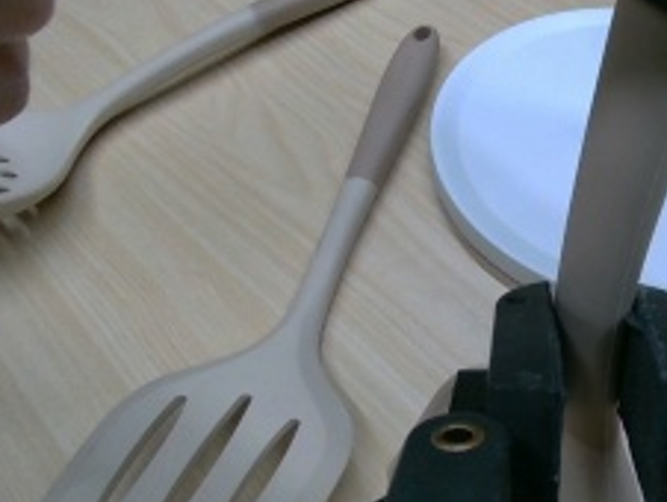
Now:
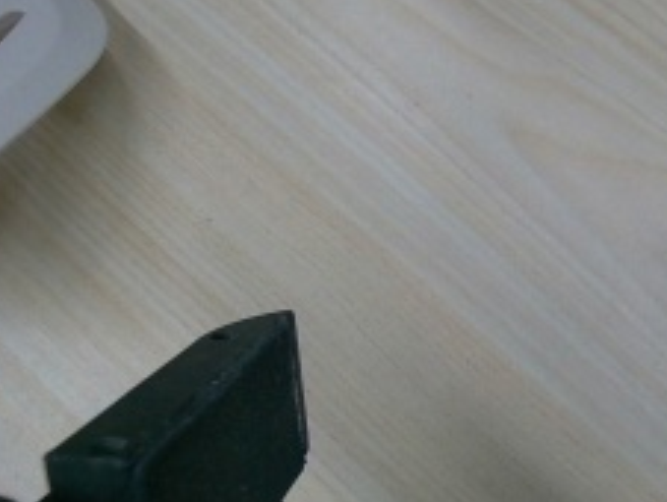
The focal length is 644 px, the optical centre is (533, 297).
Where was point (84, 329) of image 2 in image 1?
out of view
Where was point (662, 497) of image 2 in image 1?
out of view
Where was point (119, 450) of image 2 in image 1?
on the gripper
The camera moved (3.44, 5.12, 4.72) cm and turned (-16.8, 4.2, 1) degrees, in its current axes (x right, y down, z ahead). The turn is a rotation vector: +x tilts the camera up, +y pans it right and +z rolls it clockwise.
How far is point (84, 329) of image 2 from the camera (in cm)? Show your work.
Match in image 1: out of view, so can't triangulate
Estimated depth: about 16.0 cm
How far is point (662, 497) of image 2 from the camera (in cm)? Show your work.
Match in image 1: out of view, so can't triangulate
Estimated depth: about 16.6 cm
